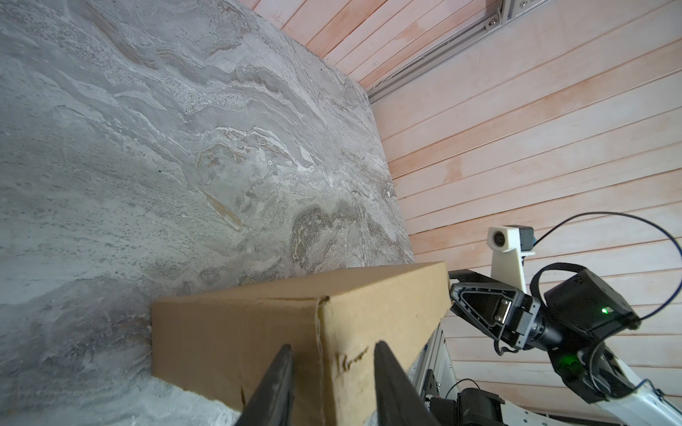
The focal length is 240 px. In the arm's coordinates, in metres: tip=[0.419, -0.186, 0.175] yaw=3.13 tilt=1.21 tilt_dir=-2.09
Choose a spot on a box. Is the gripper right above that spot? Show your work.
Box: at (228, 332)
Spot straight below the gripper: (331, 358)
Gap right in the image ≈ -0.014 m
Gap up in the image ≈ 0.011 m
Image right, in the arm's axes = (cos(yaw), sin(yaw)) = (cos(3.13), sin(3.13)) = (-1.000, 0.012)
Image up, in the arm's axes = (-sin(yaw), cos(yaw)) = (-0.012, -1.000)
Move = gap right * image right + gap up * image up = -0.014 * (-1.000, 0.012) + 0.011 * (-0.012, -1.000) = (0.014, -0.011) m
New position = tip + move = (0.419, -0.186) + (0.014, -0.011) = (0.433, -0.197) m
Length of the move = sqrt(0.014^2 + (-0.011)^2) = 0.018 m
Lined up (within 0.02 m)? 0.018 < 0.02, so yes
